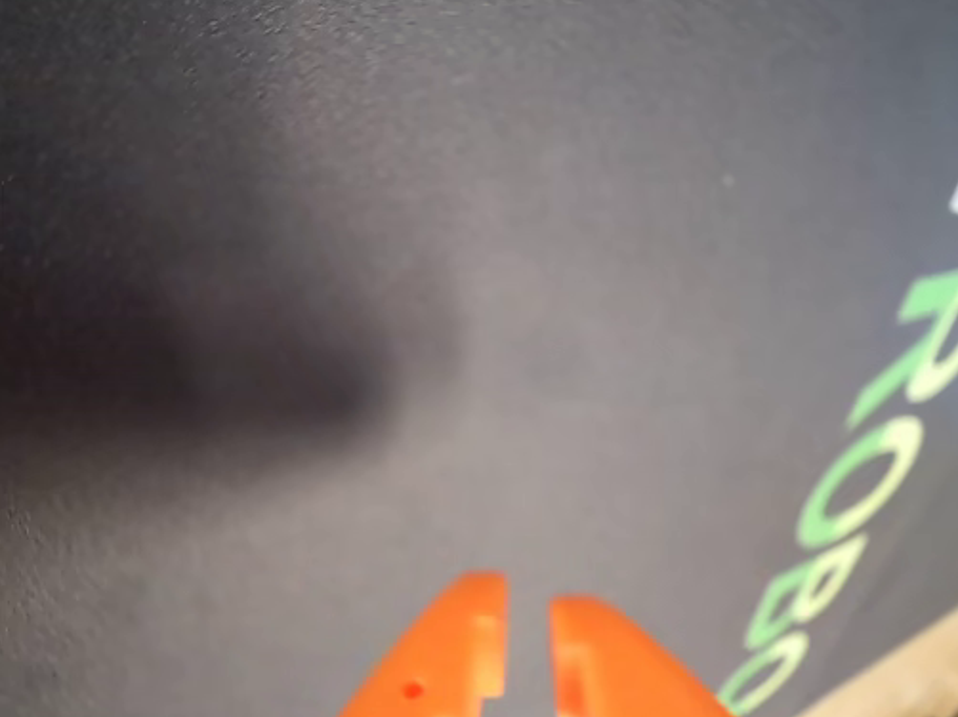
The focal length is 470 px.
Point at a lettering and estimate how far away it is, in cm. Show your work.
Pixel: (888, 431)
Opposite edges: (802, 546), (917, 418)
Span in pixels = √((917 - 802)² + (546 - 418)²) = 172 px
True span ≈ 11.3 cm
Depth = focal length · true span / span in pixels = 470 · 11.3 / 172 = 30.9 cm
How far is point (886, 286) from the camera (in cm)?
23.0
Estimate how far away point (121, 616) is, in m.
0.131
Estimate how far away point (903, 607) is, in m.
0.483
